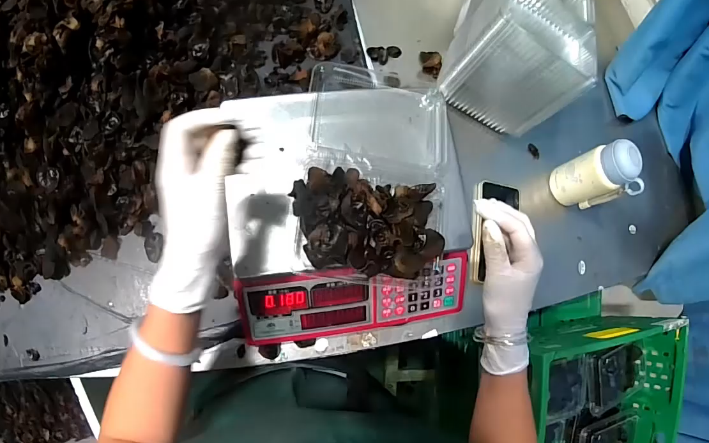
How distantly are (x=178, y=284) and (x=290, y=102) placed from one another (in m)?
0.273

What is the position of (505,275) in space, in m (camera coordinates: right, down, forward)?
(0.137, 0.048, 0.337)

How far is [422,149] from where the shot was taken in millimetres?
489

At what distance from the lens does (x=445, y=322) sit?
566 millimetres

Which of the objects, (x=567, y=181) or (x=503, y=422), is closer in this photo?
(x=503, y=422)

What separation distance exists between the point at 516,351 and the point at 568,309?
22.13 inches

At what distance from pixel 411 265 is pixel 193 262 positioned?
22.6cm

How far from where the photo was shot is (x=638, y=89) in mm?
736

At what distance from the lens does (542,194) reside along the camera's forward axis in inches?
25.71

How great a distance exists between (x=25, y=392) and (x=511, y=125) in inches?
52.67

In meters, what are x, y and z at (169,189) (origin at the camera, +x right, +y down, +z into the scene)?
(-0.145, -0.026, 0.286)

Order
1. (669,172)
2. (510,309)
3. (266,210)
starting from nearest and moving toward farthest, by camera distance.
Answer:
(510,309), (266,210), (669,172)

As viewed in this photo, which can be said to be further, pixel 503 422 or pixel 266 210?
pixel 266 210

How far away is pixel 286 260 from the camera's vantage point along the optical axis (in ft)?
1.377

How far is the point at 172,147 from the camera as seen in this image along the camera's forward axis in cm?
27.9

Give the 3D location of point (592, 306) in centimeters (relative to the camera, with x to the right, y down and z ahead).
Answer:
(56.2, 19.6, 79.2)

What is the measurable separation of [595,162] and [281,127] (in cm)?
47.6

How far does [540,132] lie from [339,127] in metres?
0.431

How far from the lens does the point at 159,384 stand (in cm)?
28.7

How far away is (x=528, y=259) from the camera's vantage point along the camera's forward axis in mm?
335

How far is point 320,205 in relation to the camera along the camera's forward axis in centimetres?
40.2

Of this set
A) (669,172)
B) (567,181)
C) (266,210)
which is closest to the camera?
(266,210)
